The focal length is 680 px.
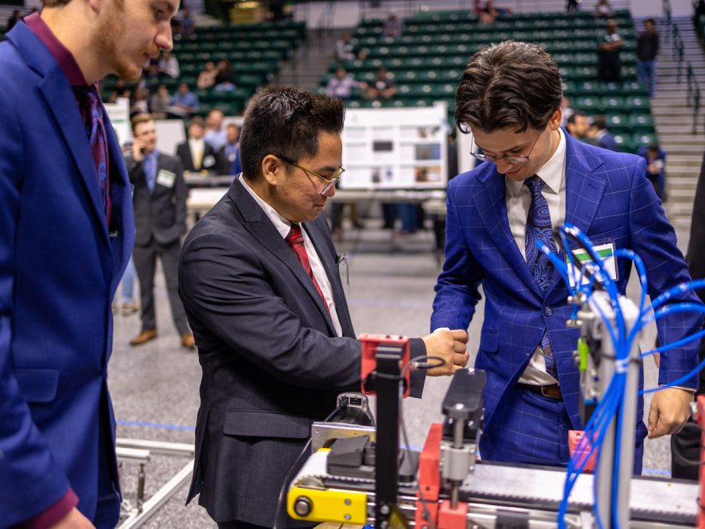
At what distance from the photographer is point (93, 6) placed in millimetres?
1024

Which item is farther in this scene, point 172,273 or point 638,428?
point 172,273

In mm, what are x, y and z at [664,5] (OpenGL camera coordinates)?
(6258, 5189, -13657)

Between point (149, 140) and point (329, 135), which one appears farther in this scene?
point (149, 140)

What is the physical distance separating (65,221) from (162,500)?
1.69 m

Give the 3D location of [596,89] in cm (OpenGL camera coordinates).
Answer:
(418, 300, -1165)

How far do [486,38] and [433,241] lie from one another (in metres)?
6.08

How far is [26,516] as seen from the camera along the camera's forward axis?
3.04 feet

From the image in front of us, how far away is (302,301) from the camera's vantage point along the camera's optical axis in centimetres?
148

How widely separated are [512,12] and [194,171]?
30.3 feet

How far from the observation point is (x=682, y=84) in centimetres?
1134

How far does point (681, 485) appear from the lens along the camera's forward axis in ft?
3.30

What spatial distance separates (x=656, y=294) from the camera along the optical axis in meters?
1.47

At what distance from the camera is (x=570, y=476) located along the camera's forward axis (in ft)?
3.03

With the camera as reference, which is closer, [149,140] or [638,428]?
[638,428]

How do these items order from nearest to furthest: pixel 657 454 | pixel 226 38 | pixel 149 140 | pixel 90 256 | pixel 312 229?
pixel 90 256, pixel 312 229, pixel 657 454, pixel 149 140, pixel 226 38

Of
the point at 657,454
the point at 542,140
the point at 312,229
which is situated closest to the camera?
the point at 542,140

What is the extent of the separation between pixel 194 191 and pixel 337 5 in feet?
42.2

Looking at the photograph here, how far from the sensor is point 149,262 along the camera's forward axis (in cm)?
512

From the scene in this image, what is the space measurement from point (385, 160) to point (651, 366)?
13.9ft

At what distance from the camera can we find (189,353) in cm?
484

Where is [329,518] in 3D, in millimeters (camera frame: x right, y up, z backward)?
(-35, -377, -1013)

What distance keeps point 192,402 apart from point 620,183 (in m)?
2.96
